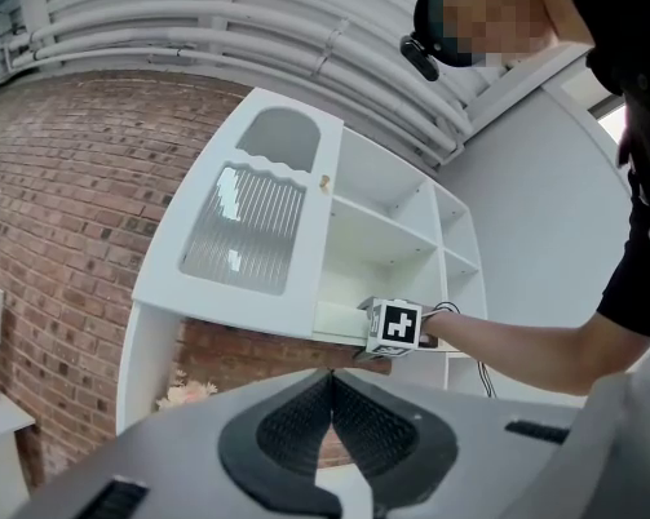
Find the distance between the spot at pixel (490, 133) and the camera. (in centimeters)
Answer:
109.7 centimeters.
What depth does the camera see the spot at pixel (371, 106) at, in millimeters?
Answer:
1081 millimeters.
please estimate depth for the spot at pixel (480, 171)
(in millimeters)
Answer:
1160 millimeters.
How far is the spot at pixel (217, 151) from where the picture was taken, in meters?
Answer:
0.369 meters.
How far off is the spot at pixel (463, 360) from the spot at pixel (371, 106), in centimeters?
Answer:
150.0 centimeters.
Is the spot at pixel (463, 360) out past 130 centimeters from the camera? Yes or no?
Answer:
No.
